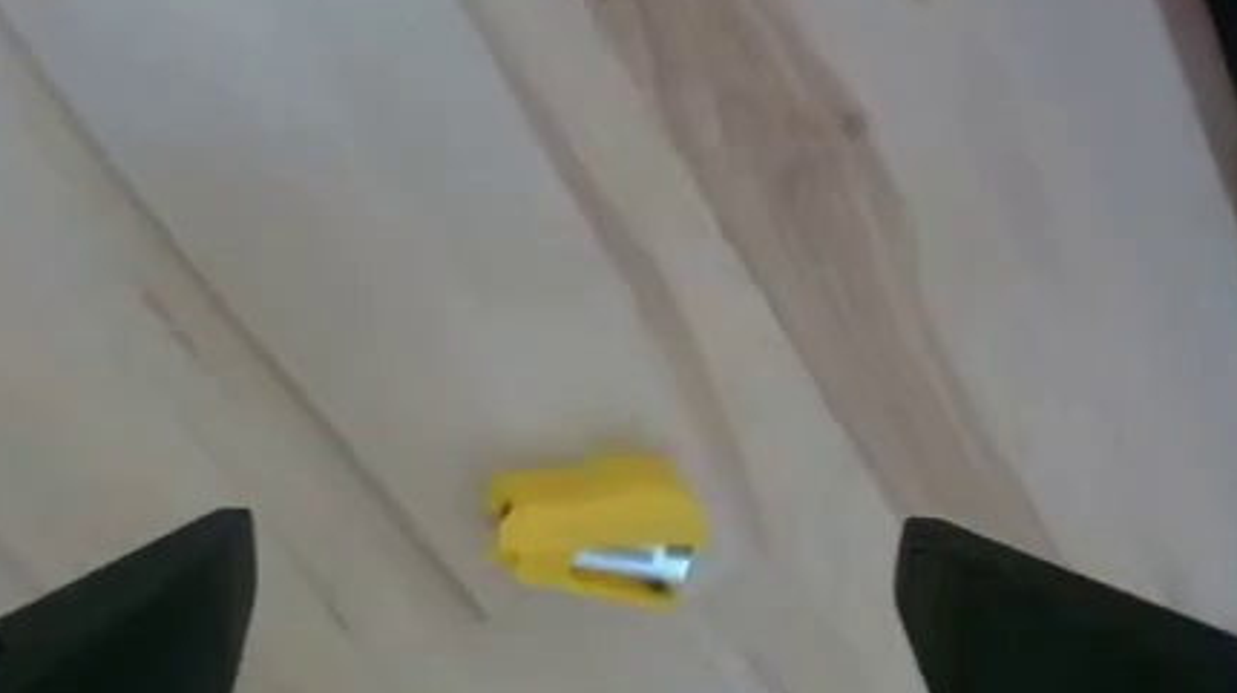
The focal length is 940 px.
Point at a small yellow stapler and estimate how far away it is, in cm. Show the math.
Location: (602, 527)
Opposite edges: (499, 531), (706, 531)
Size in pixels = 706 - 499 = 207 px
True size: about 3.8 cm
Depth = focal length * true size / size in pixels = 940 * 3.8 / 207 = 17.3 cm
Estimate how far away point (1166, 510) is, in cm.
19.7
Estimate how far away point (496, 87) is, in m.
0.15
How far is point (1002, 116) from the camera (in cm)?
16.4
